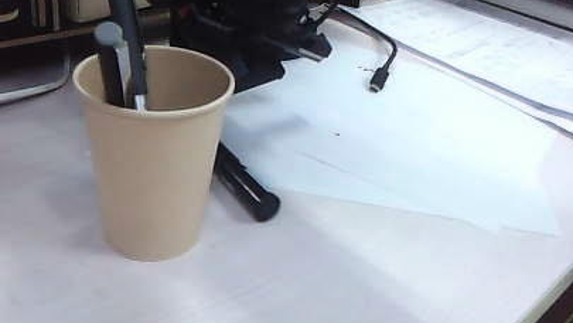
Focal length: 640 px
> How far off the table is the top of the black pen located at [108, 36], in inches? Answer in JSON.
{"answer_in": 4.6}
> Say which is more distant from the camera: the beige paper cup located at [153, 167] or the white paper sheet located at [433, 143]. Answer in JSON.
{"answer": "white paper sheet"}
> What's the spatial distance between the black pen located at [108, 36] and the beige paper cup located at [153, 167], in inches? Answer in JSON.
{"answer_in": 2.5}
